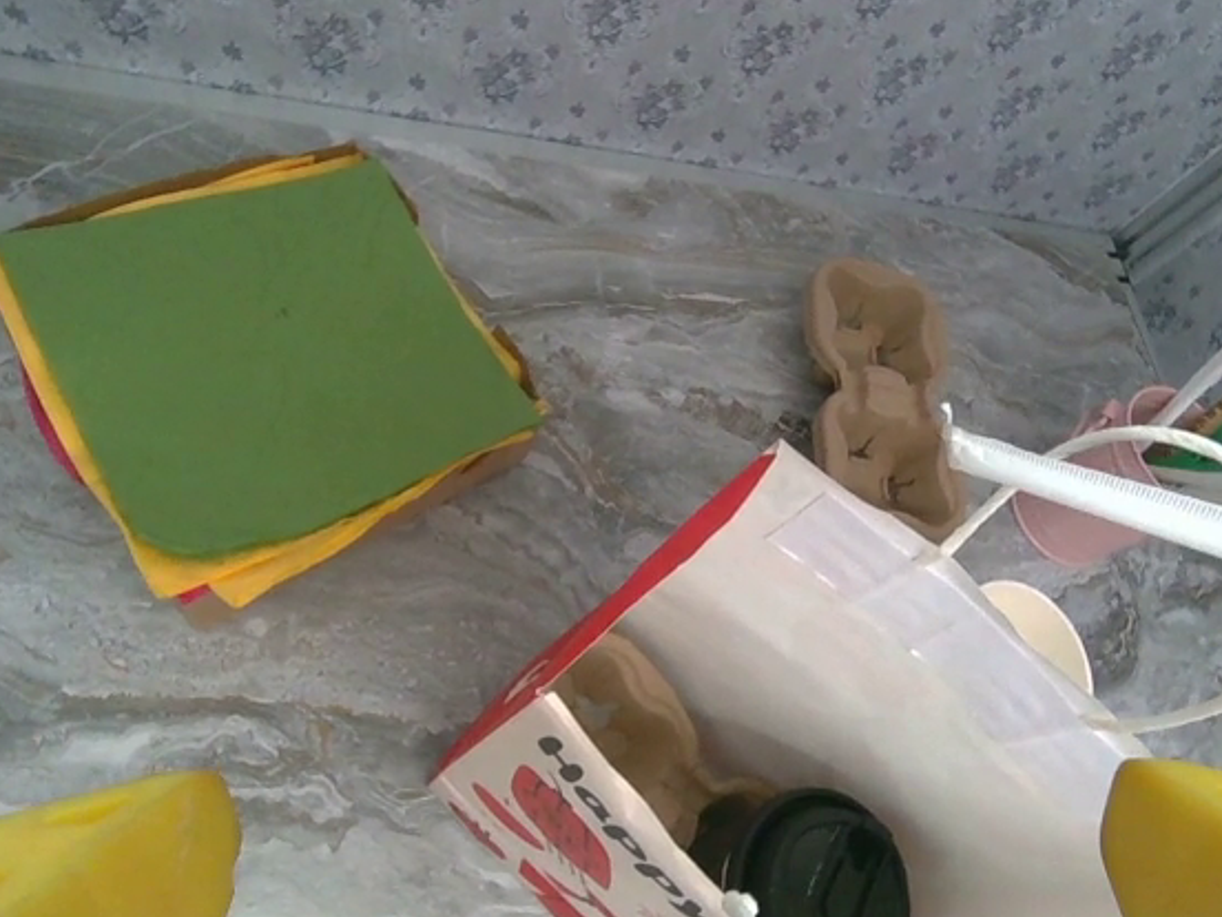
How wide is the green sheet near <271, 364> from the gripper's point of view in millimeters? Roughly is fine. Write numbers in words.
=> One hundred ninety-nine millimetres.
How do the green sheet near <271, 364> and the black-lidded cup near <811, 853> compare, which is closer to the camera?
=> The black-lidded cup.
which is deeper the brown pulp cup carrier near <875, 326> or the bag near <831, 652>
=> The brown pulp cup carrier.
